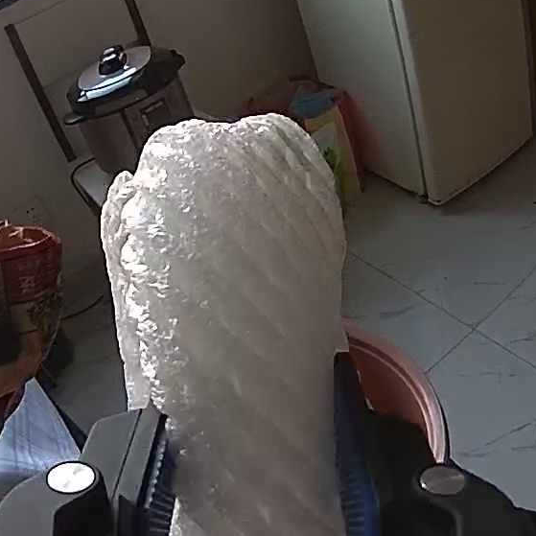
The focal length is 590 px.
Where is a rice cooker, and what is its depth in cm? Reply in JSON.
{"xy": [131, 91], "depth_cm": 125.2}
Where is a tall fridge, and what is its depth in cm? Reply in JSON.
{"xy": [408, 1], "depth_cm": 128.3}
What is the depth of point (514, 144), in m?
1.688
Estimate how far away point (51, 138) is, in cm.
158.6
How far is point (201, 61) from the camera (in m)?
1.735
